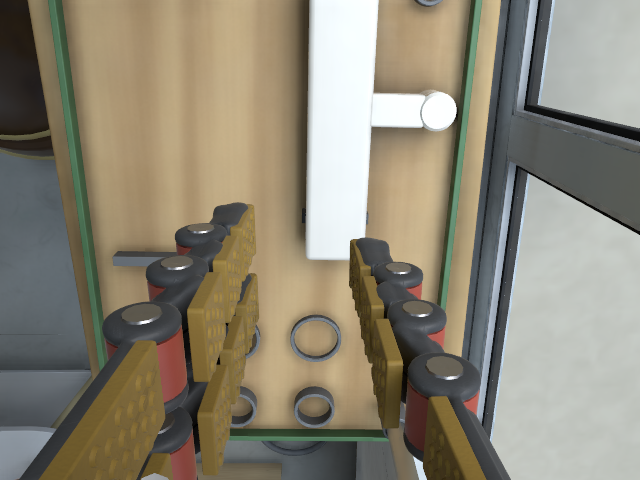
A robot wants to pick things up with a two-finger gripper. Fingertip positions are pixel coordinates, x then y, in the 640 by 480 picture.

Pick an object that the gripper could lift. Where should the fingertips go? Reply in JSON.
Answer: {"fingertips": [[282, 405], [346, 403]]}

